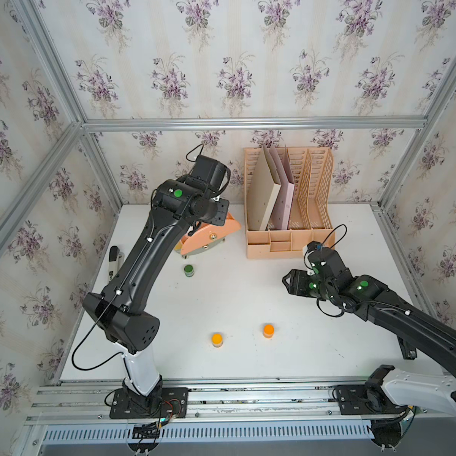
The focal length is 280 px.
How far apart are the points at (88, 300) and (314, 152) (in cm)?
93.7
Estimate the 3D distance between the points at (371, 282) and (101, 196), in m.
1.04
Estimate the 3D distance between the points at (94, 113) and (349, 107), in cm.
88.0
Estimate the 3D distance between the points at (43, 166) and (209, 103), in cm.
53.8
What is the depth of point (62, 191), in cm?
89.4
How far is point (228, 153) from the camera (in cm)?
108.7
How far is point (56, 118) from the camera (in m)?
0.86
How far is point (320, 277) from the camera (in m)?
0.62
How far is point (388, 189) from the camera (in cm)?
120.8
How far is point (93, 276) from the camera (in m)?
1.04
